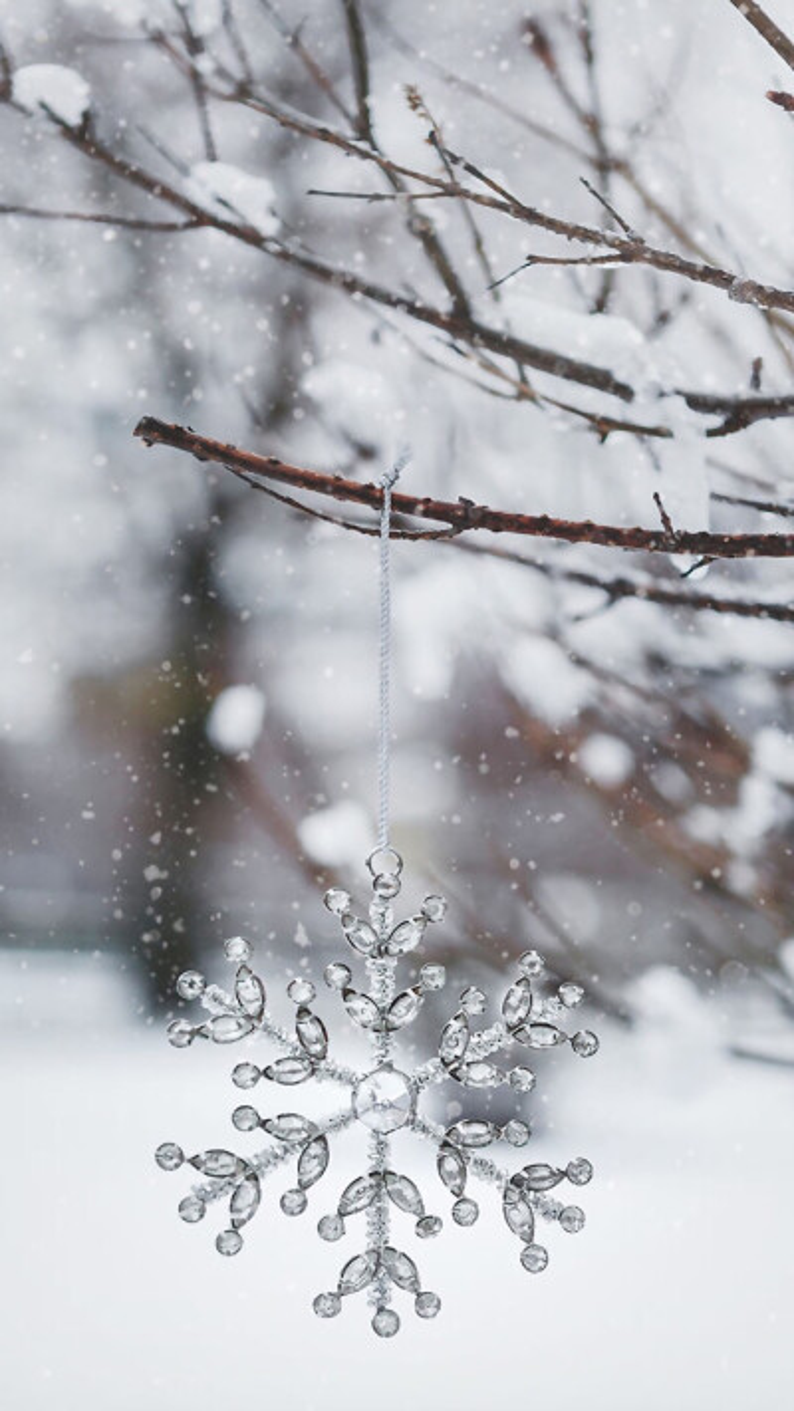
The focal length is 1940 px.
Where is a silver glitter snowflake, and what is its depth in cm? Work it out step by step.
Position in the image: (384, 1100)
Endpoints: (241, 937), (530, 1271)
Size in the image = √((530 − 241)² + (1271 − 937)²) = 442 px
True size ≈ 9.0 cm
Depth = focal length × true size ÷ size in the image = 1940 × 9.0 ÷ 442 = 39.5 cm
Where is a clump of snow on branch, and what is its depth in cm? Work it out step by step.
Position in the image: (233, 195)
Endpoints: (191, 173), (278, 221)
Size in the image = √((278 − 191)² + (221 − 173)²) = 99 px
True size ≈ 3.1 cm
Depth = focal length × true size ÷ size in the image = 1940 × 3.1 ÷ 99 = 60.7 cm
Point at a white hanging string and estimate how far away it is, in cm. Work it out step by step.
Position in the image: (386, 649)
Endpoints: (382, 848), (405, 447)
Size in the image = √((405 − 382)² + (848 − 447)²) = 402 px
True size ≈ 9.0 cm
Depth = focal length × true size ÷ size in the image = 1940 × 9.0 ÷ 402 = 43.4 cm
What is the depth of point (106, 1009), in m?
0.643
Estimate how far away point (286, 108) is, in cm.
59.1
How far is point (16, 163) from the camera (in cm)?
61.4
